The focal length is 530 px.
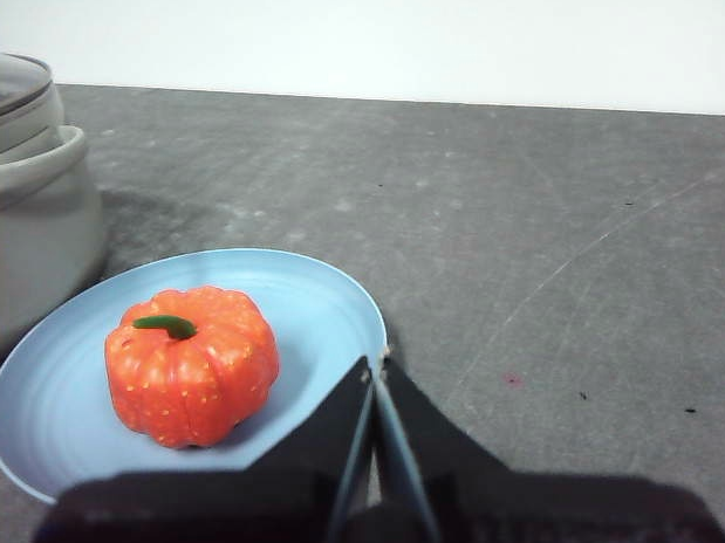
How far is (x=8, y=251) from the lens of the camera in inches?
11.02

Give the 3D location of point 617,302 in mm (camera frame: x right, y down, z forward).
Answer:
(168, 20, 346)

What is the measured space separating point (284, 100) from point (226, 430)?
613 millimetres

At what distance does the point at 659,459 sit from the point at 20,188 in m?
0.332

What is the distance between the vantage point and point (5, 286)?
0.284 meters

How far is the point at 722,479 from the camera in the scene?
23.8cm

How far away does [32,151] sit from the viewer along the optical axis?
0.286 meters

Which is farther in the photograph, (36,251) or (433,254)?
(433,254)

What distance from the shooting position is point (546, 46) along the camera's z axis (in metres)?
0.671

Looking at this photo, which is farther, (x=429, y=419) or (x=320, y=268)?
(x=320, y=268)

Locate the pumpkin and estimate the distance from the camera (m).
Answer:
(192, 363), 0.235 m

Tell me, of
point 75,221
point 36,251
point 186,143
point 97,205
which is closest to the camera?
point 36,251

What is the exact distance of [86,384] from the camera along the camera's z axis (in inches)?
11.68

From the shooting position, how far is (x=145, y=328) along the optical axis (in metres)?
0.237

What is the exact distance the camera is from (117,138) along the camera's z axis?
0.641 metres

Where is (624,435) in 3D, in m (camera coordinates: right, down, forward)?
(0.130, 0.081, 0.260)

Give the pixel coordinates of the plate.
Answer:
[325,306]

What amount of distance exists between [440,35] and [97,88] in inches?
21.25

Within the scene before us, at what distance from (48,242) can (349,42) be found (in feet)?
1.803
